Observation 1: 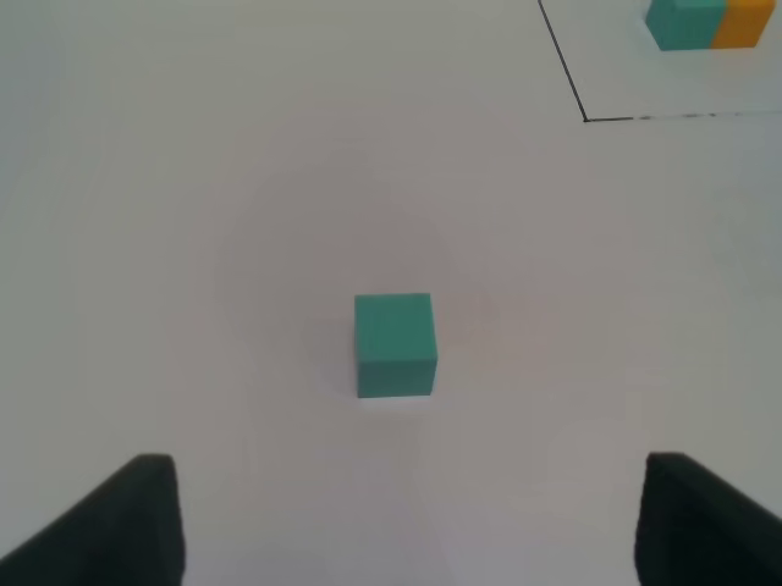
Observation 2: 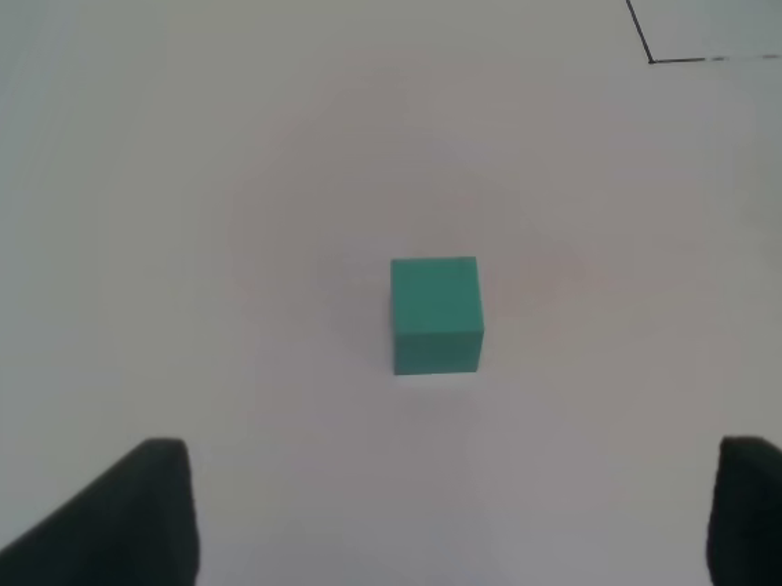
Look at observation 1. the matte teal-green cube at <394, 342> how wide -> Approx. 0.035 m
